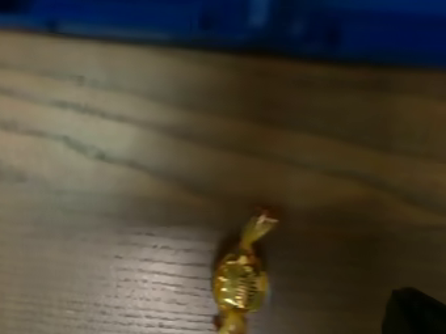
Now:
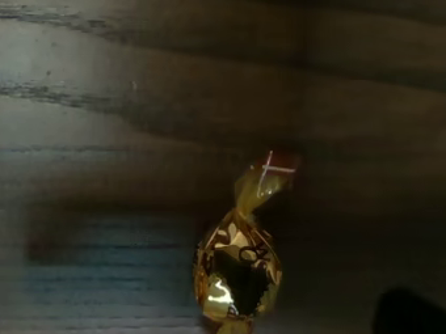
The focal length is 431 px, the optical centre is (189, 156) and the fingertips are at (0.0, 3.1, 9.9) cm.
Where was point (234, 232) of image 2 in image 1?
[240, 256]
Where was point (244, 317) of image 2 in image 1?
[242, 309]
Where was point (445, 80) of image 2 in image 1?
[369, 179]
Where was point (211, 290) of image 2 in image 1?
[222, 291]
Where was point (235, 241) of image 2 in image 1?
[240, 260]
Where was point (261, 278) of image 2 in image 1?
[252, 285]
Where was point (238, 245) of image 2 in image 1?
[241, 263]
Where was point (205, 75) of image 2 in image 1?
[227, 162]
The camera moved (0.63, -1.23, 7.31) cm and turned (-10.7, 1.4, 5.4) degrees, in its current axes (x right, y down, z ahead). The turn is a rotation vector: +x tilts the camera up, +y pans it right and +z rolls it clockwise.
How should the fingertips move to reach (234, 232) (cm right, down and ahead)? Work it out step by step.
Match in image 1: (240, 256)
Lens distortion: small
Without the rotation = (240, 256) rotated by (10.7, -1.4, -5.4) degrees = (233, 169)
Shift in y = 169 − 232 = -63 px
Pixels from centre = 169 − 156 = 13 px
Depth = (focal length × move down − pixels from centre × move ahead) / shift = (431 × (-1.23) − 13 × 7.31) / (-63) = (-530.13 − 95.03) / (-63) = -625.16 / (-63) = 9.9 cm
Right of the camera = (x − centre x) × depth / focal length = (234 − 189) × 9.9 / 431 = 1.0 cm
Down from the camera = (y − centre y) × depth / focal length = (232 − 156) × 9.9 / 431 = 1.7 cm
Offset = (right, down, depth) − fingertips = (1.0, 1.7, 9.9) − (0.0, 3.1, 9.9) = (1.0, -1.4, 0.0) cm
Would closing now pinch that exact spot? maybe
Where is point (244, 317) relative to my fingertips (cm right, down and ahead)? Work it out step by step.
Match in image 1: (242, 309)
Lens distortion: small
Without the rotation = (242, 309) rotated by (10.7, -1.4, -5.4) degrees = (239, 218)
Shift in y = 218 − 317 = -99 px
Pixels from centre = 218 − 156 = 62 px
Depth = (focal length × move down − pixels from centre × move ahead) / shift = (431 × (-1.23) − 62 × 7.31) / (-99) = (-530.13 − 453.22) / (-99) = -983.35 / (-99) = 9.9 cm
Right of the camera = (x − centre x) × depth / focal length = (244 − 189) × 9.9 / 431 = 1.3 cm
Down from the camera = (y − centre y) × depth / focal length = (317 − 156) × 9.9 / 431 = 3.7 cm
Offset = (right, down, depth) − fingertips = (1.3, 3.7, 9.9) − (0.0, 3.1, 9.9) = (1.3, 0.6, 0.0) cm
Would closing now pinch that exact spot? yes
